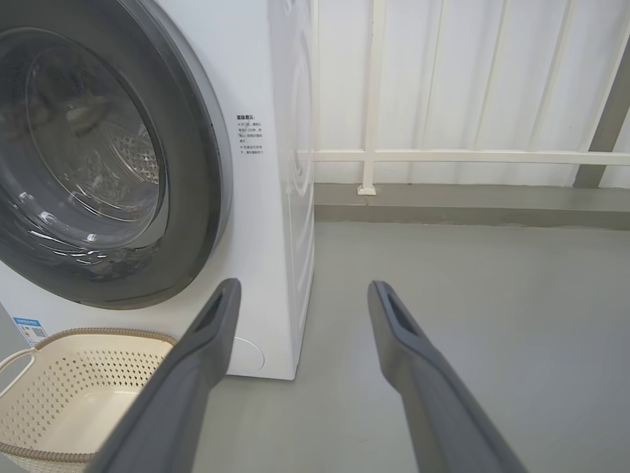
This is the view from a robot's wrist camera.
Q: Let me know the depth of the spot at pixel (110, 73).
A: I'd estimate 34.2 centimetres.
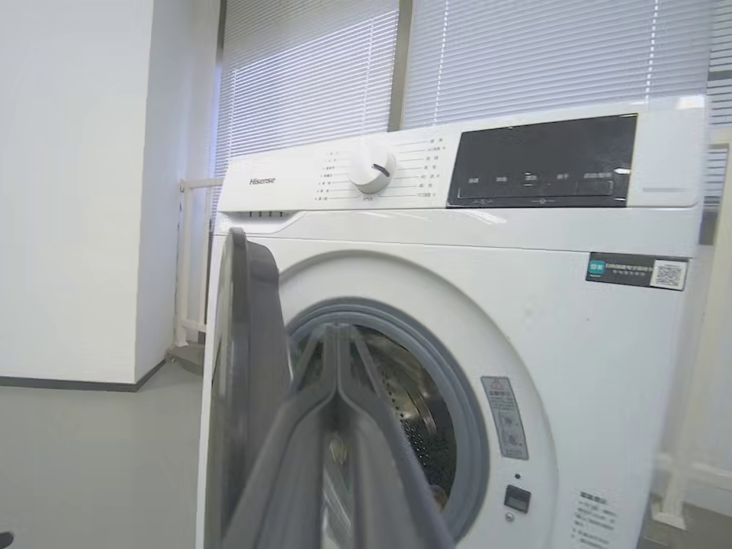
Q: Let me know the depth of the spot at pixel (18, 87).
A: I'd estimate 121.3 centimetres.
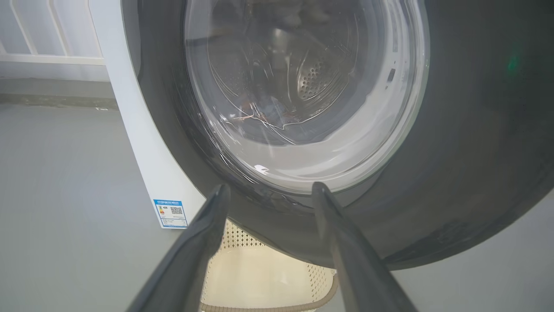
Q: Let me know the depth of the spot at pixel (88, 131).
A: I'd estimate 87.4 centimetres.
